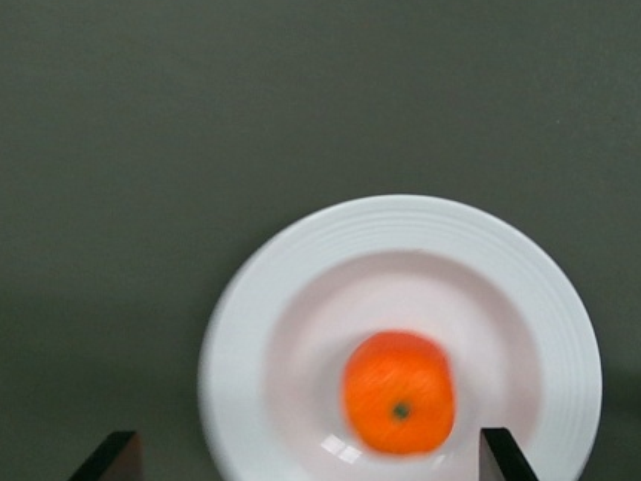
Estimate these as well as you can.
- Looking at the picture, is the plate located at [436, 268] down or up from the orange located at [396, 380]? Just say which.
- up
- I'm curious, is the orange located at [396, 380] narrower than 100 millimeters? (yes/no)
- yes
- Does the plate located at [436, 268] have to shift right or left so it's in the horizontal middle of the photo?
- left
